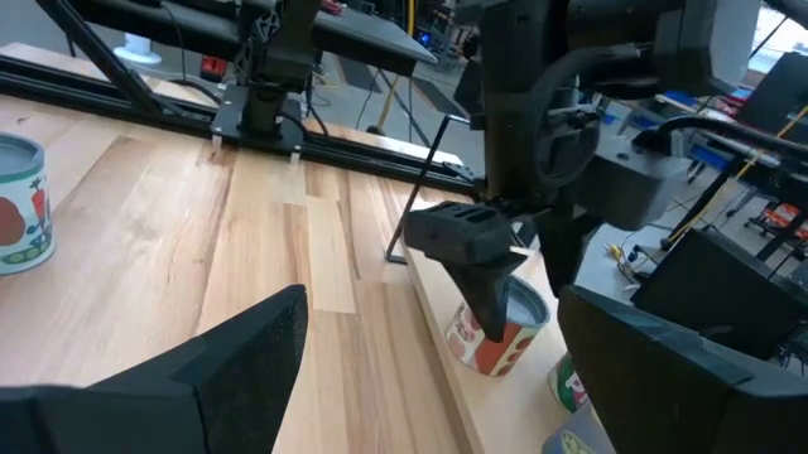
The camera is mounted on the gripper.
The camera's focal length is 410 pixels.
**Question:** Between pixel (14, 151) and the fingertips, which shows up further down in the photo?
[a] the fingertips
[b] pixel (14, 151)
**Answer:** [a]

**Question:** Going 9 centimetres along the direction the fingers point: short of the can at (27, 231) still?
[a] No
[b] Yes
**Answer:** [b]

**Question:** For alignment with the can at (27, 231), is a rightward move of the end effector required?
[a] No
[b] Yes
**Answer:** [a]

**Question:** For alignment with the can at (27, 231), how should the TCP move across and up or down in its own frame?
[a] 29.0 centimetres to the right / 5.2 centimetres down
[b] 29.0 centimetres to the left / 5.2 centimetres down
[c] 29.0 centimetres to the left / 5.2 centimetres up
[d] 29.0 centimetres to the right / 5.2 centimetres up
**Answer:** [b]

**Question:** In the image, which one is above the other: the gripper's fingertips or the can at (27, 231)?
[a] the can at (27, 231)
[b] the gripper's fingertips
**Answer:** [a]

